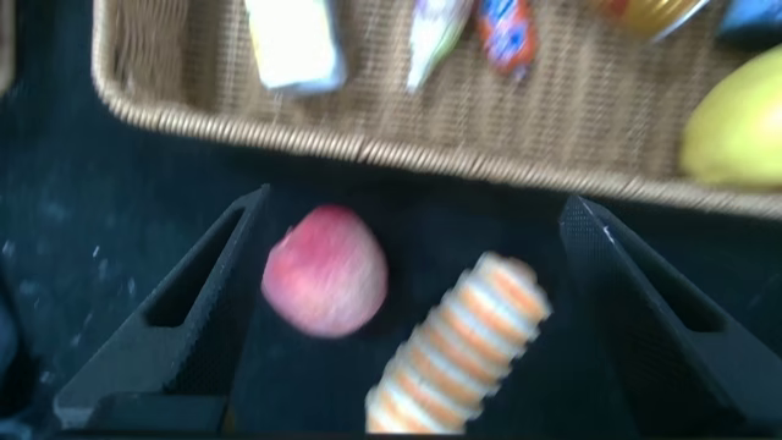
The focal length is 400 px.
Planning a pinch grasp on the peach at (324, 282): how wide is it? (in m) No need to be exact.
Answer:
Around 0.07 m, I'd say.
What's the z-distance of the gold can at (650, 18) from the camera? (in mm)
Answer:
It's roughly 195 mm from the lens.
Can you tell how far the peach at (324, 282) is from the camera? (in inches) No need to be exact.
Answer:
I'd estimate 8 in.
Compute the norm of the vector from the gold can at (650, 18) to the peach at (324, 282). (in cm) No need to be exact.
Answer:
Approximately 21 cm.
